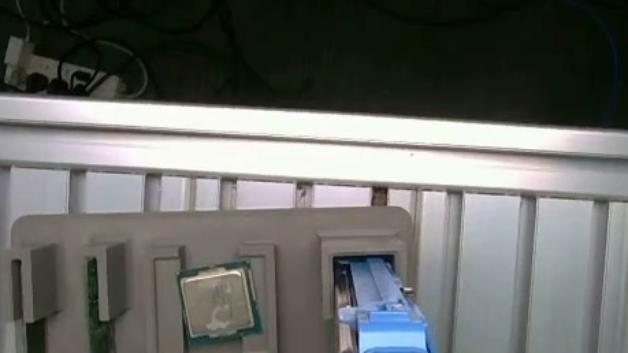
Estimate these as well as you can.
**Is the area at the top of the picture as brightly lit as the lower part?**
No, the top is very dark while the lower part is bright.

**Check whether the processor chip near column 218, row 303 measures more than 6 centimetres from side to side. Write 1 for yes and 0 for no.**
0

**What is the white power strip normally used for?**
Powering several devices

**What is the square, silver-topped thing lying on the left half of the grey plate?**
It is a computer processor chip with a green edge.

